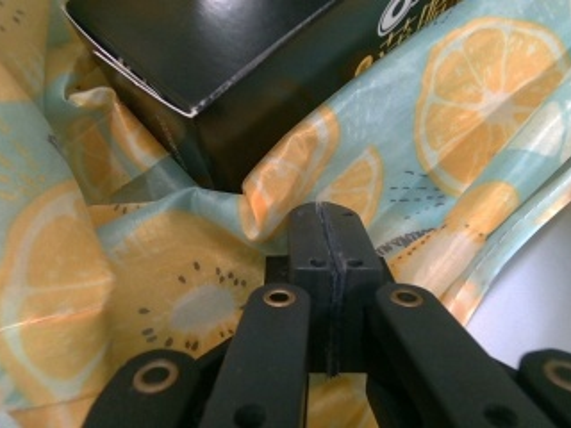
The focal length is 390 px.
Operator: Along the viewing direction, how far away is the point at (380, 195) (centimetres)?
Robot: 10.9 cm
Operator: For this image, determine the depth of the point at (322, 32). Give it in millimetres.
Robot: 91 mm
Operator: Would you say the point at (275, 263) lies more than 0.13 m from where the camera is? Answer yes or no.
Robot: no
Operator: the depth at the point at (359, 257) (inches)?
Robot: 3.2 in
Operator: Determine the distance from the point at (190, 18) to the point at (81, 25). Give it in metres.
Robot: 0.025 m
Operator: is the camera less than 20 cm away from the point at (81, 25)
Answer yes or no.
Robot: yes
